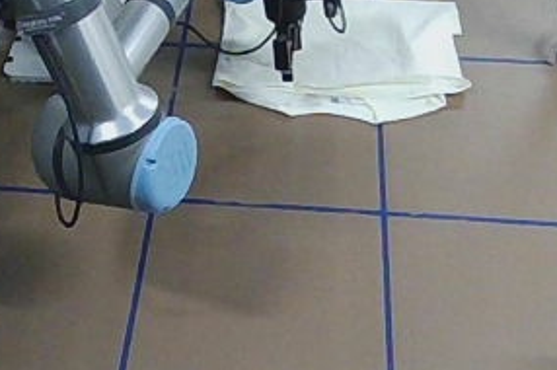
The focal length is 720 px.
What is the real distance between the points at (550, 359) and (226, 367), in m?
0.485
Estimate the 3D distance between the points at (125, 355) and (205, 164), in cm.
38.7
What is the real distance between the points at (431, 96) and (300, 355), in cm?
59.9
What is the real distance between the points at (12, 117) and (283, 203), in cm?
54.6
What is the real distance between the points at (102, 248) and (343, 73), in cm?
59.6
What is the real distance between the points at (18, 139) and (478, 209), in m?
0.836
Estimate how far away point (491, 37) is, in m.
1.496
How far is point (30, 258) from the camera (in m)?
1.182
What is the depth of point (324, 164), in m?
1.296
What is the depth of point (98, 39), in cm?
75.0
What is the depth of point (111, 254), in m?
1.185
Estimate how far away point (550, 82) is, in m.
1.413
